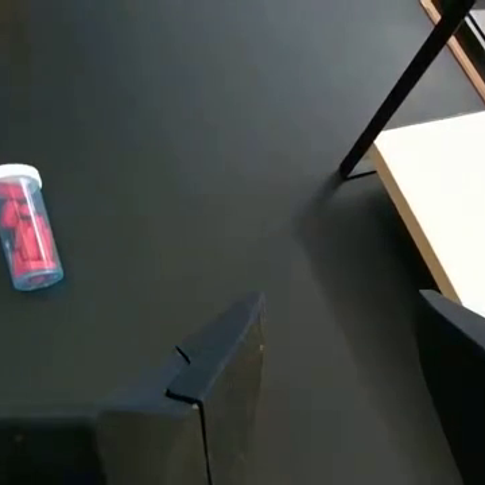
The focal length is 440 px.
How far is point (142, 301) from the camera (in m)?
0.242
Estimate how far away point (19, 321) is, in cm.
21.9
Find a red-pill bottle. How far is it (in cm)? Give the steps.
Position in the image: (19, 225)
Edge pixels: (5, 164), (45, 287)
Apparent size = sqrt((45 - 5)^2 + (287 - 164)^2) = 129 px
Physical size ≈ 6.6 cm
Distance = focal length * physical size / apparent size = 440 * 6.6 / 129 = 22.5 cm
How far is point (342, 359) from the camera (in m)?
0.266
